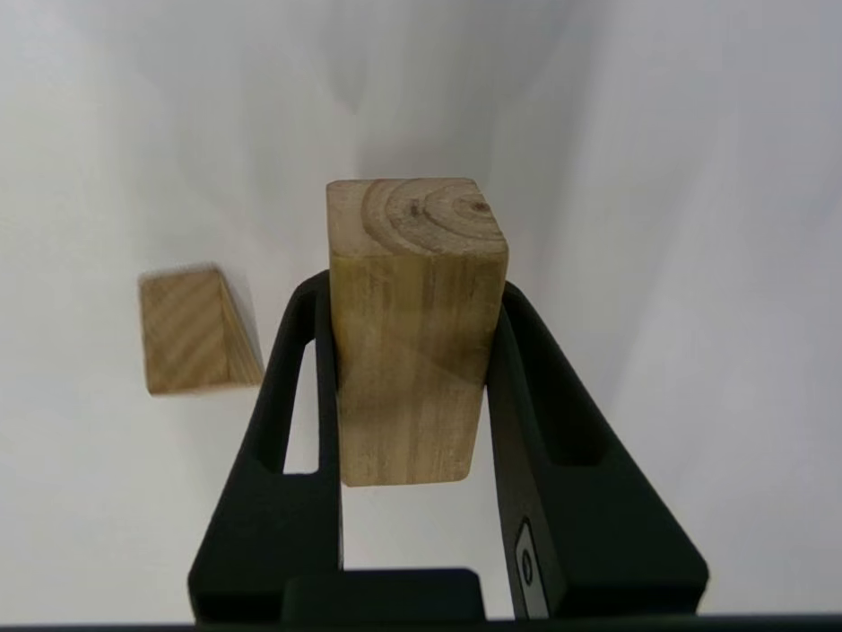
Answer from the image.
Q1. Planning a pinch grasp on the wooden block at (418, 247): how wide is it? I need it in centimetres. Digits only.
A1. 2.9

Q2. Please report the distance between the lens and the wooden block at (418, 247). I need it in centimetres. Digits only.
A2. 9.6

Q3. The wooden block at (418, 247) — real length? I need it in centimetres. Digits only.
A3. 6.4

